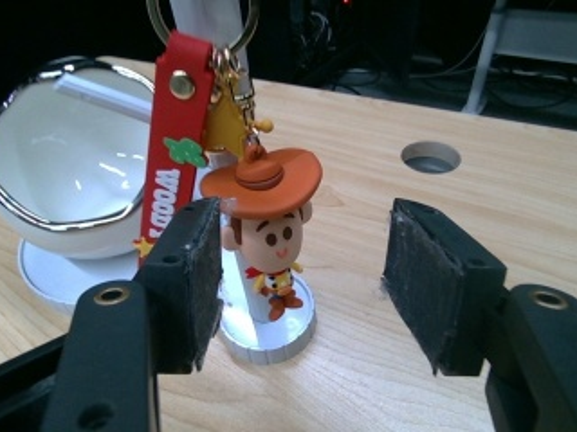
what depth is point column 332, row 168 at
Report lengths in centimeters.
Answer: 35.0 centimeters
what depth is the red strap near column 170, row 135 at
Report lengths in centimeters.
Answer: 12.6 centimeters
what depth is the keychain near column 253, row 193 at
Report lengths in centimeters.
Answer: 12.8 centimeters
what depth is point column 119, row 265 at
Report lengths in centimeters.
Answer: 26.9 centimeters
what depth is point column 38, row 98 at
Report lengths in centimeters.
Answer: 24.9 centimeters
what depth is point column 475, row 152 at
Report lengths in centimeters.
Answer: 34.9 centimeters
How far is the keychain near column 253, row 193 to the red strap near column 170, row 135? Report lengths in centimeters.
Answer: 3.3 centimeters
